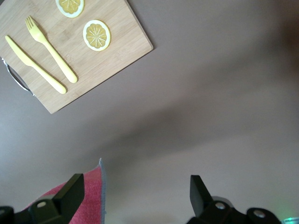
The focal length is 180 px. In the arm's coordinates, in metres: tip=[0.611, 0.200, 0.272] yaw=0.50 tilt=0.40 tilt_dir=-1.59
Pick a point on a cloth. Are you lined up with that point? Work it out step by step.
Cloth: at (90, 193)
Going straight down, the gripper lands at: (169, 85)
Error right in the image ≈ -0.068 m
Error up in the image ≈ -0.061 m
Image right, in the arm's axes = (cos(yaw), sin(yaw)) = (cos(0.50), sin(0.50)) = (0.878, 0.479)
Image up, in the arm's axes = (-sin(yaw), cos(yaw)) = (-0.479, 0.878)
Move = error right * image right + error up * image up = -0.068 * (0.878, 0.479) + (-0.061) * (-0.479, 0.878) = (-0.030, -0.086) m
New position = tip + move = (0.611, 0.200) + (-0.030, -0.086) = (0.581, 0.114) m
Length of the move = sqrt((-0.030)^2 + (-0.086)^2) = 0.091 m
Lined up (within 0.02 m)? 0.091 >= 0.02, so no
